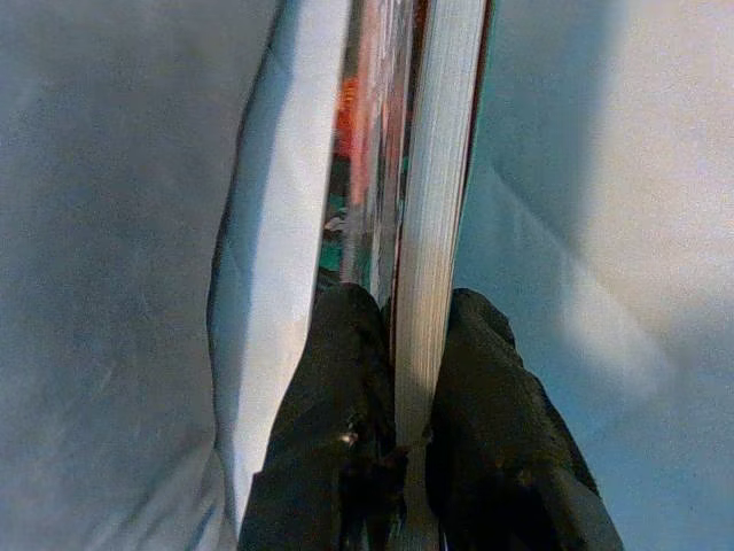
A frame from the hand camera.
- Relative to point (x=711, y=373), how far back does point (x=37, y=107) sit?
- 67 millimetres
- How far off is point (x=193, y=194) from whoever took this picture?
- 234 millimetres
- quick check: point (x=7, y=352) or point (x=198, y=481) closer to cam?
- point (x=7, y=352)
- Which is more close to camera, point (x=559, y=113) or point (x=195, y=359)?
- point (x=559, y=113)
